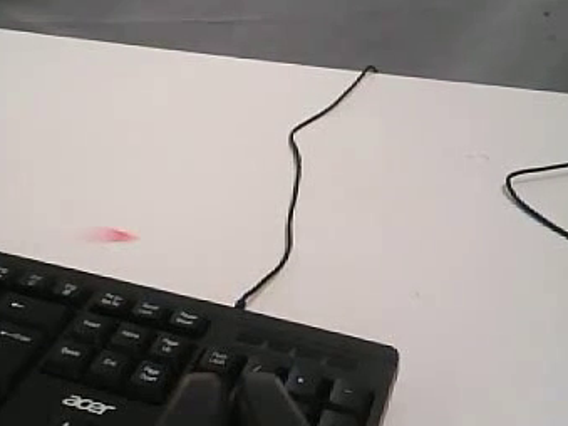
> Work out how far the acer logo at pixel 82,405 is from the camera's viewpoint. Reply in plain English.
Seen from the camera, the acer logo at pixel 82,405 lies at a depth of 32.8 centimeters.
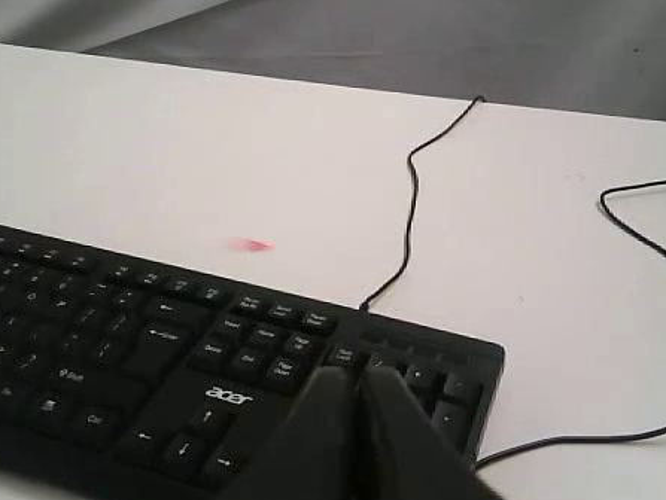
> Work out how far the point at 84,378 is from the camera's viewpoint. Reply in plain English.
Seen from the camera, the point at 84,378 lies at a depth of 34.5 centimeters.
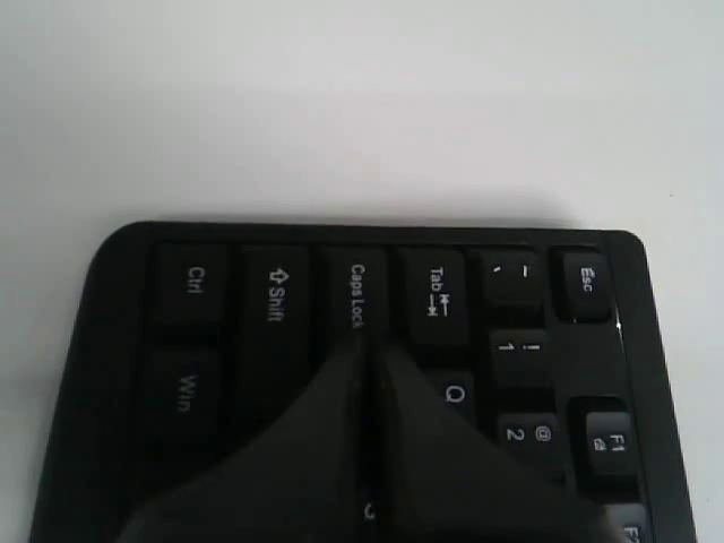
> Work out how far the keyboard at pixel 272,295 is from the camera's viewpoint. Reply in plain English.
Seen from the camera, the keyboard at pixel 272,295 lies at a depth of 12.9 centimeters.
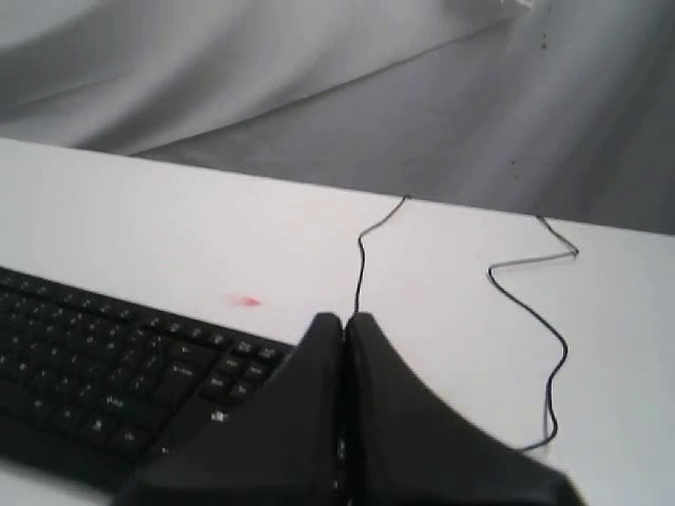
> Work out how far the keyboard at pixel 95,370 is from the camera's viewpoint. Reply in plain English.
Seen from the camera, the keyboard at pixel 95,370 lies at a depth of 36.5 centimeters.
